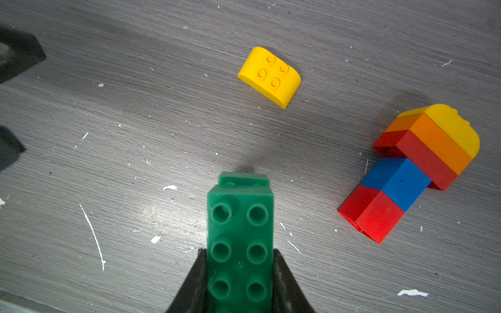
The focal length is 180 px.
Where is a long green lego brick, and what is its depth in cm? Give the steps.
Pixel: (240, 198)
Opposite edges: (207, 242), (272, 242)
Size in the image = 272 - 207 = 65 px
Physical size ≈ 3.0 cm
Distance = focal length × physical size / size in the image = 180 × 3.0 / 65 = 8.3 cm
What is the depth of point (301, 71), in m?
0.19
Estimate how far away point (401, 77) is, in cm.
19.1
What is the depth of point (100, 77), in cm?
19.8
